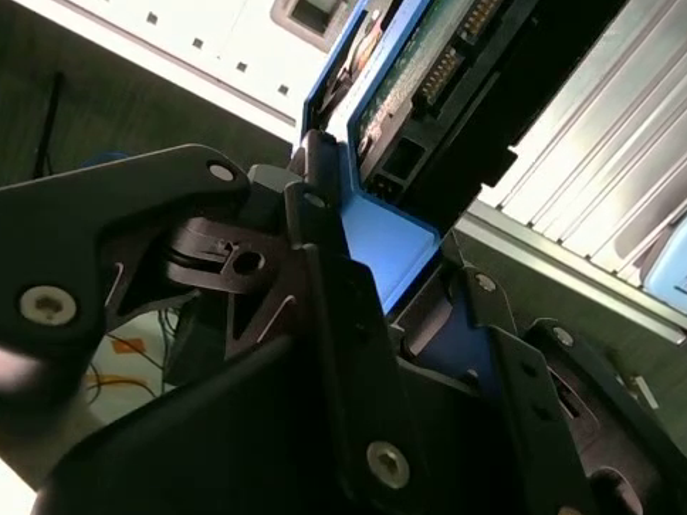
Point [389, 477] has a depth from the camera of 68mm.
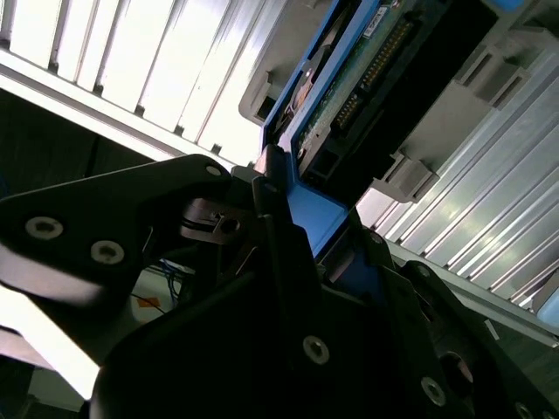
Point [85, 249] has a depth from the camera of 67mm.
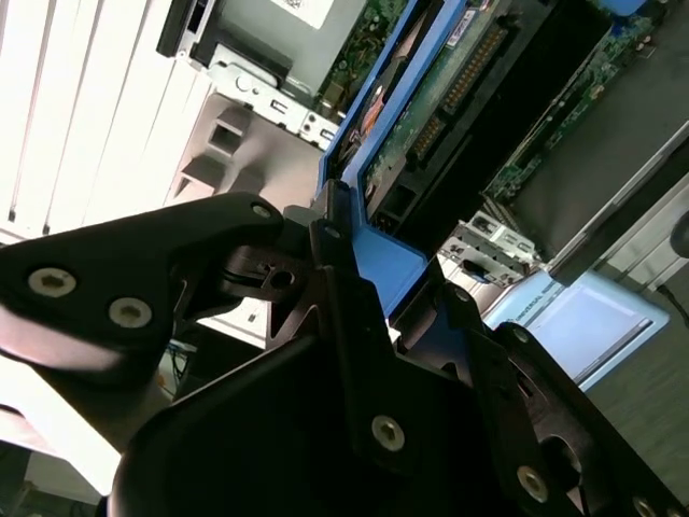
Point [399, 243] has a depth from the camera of 134mm.
